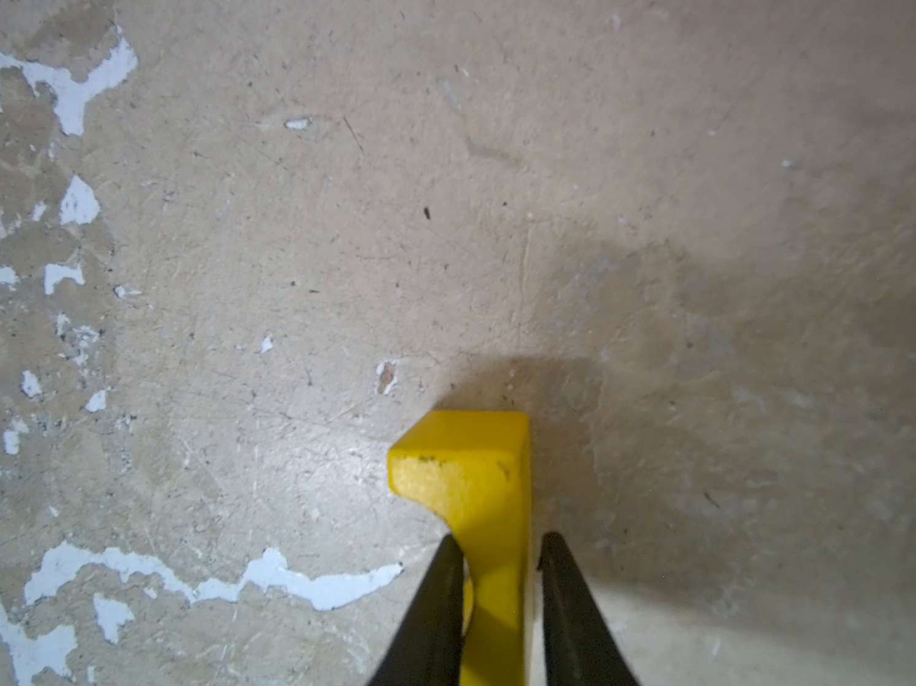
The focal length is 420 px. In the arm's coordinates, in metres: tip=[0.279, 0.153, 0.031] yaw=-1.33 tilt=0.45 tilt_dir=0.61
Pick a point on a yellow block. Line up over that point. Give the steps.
Yellow block: at (458, 464)
Where the gripper would land: (495, 559)
Gap right in the image ~ -0.007 m
Gap up in the image ~ 0.023 m
Image right, in the arm's axes = (cos(yaw), sin(yaw)) = (cos(-1.33), sin(-1.33)) = (0.238, -0.971)
Image up, in the arm's axes = (-sin(yaw), cos(yaw)) = (0.971, 0.238)
Move = gap right * image right + gap up * image up = -0.007 * (0.238, -0.971) + 0.023 * (0.971, 0.238) = (0.021, 0.012) m
Target = tip + move = (0.279, 0.153) + (0.021, 0.012) = (0.300, 0.165) m
Distance to move = sqrt(0.021**2 + 0.012**2) = 0.024 m
Lined up before moving (within 0.02 m)? 0.024 >= 0.02, so no
